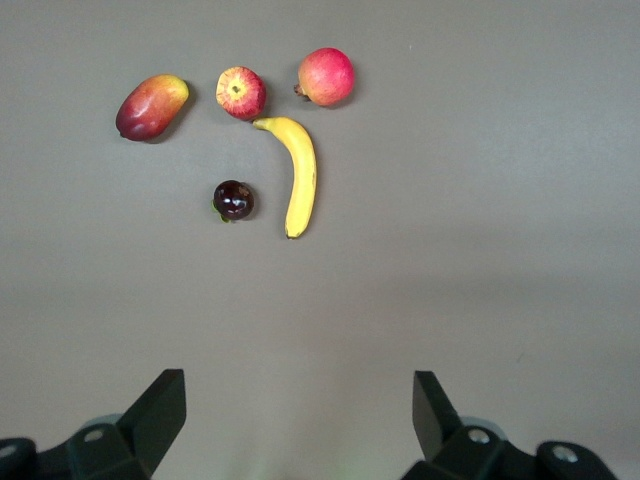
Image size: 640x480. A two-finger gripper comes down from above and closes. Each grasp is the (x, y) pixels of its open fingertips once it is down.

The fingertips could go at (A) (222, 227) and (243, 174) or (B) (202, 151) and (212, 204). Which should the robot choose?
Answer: A

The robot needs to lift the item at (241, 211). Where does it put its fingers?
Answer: [[231, 173], [241, 225]]

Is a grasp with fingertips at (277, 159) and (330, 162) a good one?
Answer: Yes

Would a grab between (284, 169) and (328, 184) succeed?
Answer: Yes

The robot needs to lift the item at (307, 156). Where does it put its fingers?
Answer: [[288, 175], [323, 164]]

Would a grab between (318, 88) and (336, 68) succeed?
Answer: No

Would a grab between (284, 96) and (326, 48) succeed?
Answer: No

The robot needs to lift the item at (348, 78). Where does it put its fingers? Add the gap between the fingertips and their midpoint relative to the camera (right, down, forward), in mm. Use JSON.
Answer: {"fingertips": [[298, 64], [353, 93]], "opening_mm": 89, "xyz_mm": [4, -235, 550]}

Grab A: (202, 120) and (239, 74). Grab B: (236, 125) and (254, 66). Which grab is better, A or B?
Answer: B

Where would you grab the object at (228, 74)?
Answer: [[225, 118], [264, 72]]

